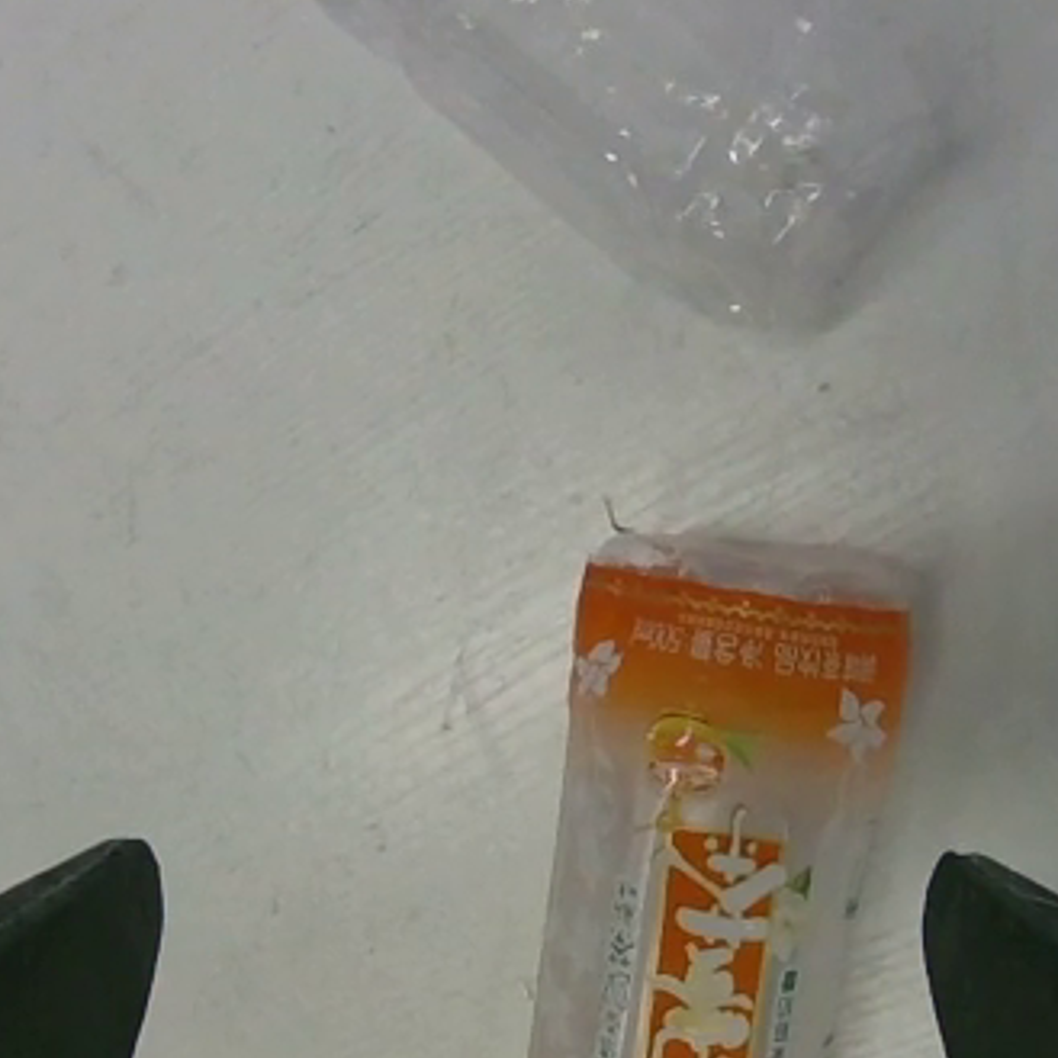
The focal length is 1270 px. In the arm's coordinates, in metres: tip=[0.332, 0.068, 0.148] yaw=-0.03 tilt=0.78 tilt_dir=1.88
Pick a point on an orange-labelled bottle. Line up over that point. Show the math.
Orange-labelled bottle: at (702, 1040)
Going straight down, the gripper lands at: (691, 756)
Error right in the image ~ 0.003 m
Error up in the image ~ -0.055 m
Image right, in the arm's axes = (cos(yaw), sin(yaw)) = (cos(-0.03), sin(-0.03)) = (1.000, -0.030)
Image up, in the arm's axes = (-sin(yaw), cos(yaw)) = (0.030, 1.000)
Move = error right * image right + error up * image up = 0.003 * (1.000, -0.030) + (-0.055) * (0.030, 1.000) = (0.001, -0.055) m
New position = tip + move = (0.332, 0.068) + (0.001, -0.055) = (0.333, 0.013) m
Distance to move = sqrt(0.001**2 + (-0.055)**2) = 0.055 m
Lined up already (within 0.02 m)? 0.055 >= 0.02, so no
